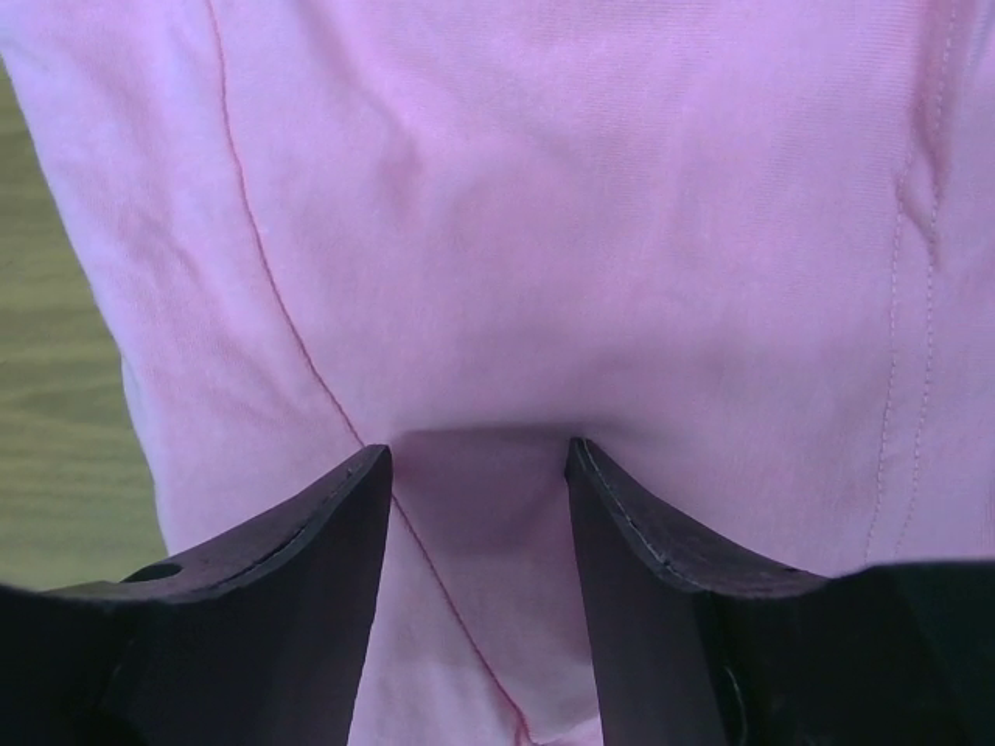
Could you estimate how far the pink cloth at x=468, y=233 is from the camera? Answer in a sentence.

I'd estimate 148mm.

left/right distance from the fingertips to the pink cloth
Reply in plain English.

2mm to the left to line up with the pink cloth.

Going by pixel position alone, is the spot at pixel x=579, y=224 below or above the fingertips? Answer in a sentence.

The spot at pixel x=579, y=224 appears above the fingertips in the photo.

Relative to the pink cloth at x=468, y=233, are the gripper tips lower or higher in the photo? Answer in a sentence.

In the photo, the gripper tips appear lower than the pink cloth at x=468, y=233.

